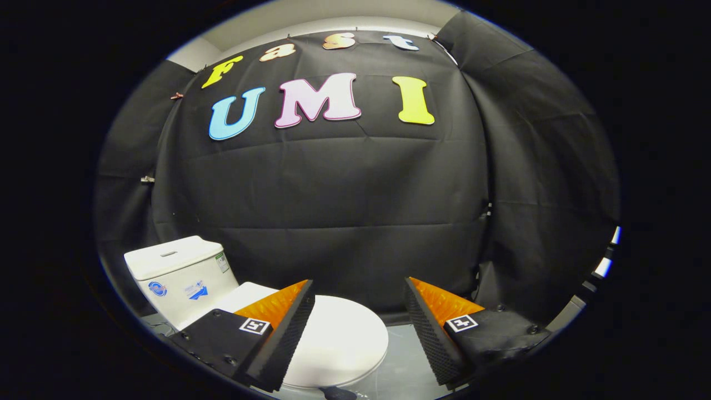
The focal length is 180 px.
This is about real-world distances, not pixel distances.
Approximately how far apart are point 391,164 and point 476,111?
1.966ft

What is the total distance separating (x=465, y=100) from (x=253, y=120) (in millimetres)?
1005

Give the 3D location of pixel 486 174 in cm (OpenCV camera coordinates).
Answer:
(59.6, -15.6, 67.9)

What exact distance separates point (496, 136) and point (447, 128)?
0.258 m

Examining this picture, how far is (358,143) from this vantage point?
2.092 feet

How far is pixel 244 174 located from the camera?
0.611 m

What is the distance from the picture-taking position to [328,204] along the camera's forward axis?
663mm

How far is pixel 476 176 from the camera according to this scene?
0.680 meters

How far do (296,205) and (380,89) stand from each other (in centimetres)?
66.0

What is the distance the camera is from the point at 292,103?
23.14 inches

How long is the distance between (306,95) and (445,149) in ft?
2.103

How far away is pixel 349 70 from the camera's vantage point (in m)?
0.586

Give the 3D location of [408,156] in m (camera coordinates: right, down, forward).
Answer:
(0.186, -0.205, 0.658)

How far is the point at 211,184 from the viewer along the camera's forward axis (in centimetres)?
59.8

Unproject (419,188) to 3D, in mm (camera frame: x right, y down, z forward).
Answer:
(230, -65, 678)

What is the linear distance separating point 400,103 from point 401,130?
0.156m

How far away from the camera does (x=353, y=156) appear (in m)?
0.644

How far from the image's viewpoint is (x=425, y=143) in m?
0.654
